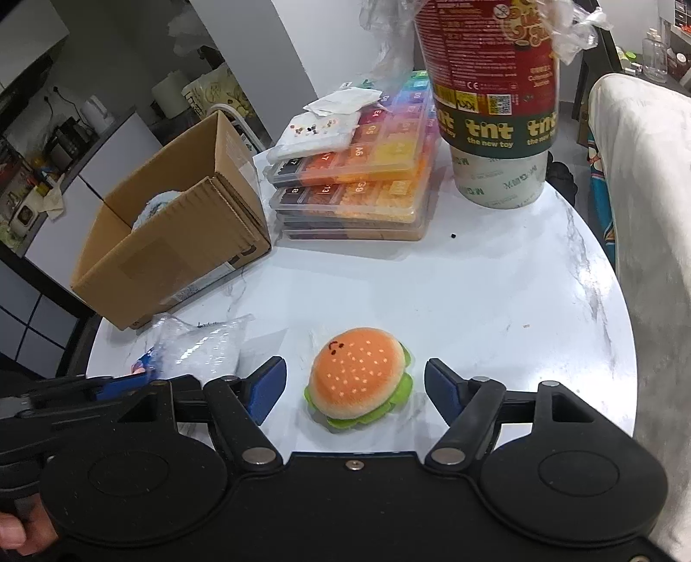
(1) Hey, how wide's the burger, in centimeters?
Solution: approximately 5.9 cm
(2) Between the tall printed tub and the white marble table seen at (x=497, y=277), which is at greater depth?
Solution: the white marble table
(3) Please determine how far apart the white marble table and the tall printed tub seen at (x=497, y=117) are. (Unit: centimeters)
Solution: approximately 10.9 cm
